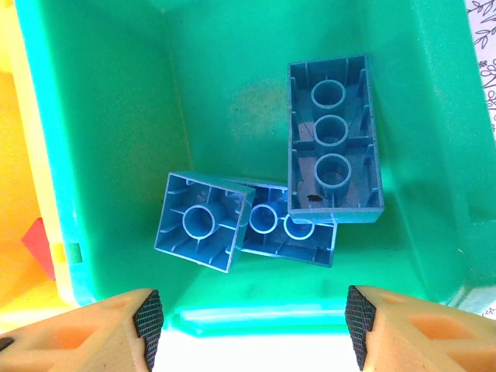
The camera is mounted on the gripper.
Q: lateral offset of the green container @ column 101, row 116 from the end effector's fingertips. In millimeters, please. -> Looks like 58 millimeters to the left.
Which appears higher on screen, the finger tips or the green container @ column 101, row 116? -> In the picture, the green container @ column 101, row 116 appears higher than the finger tips.
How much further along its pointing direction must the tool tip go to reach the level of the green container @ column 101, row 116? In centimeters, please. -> 4.7 centimeters or so.
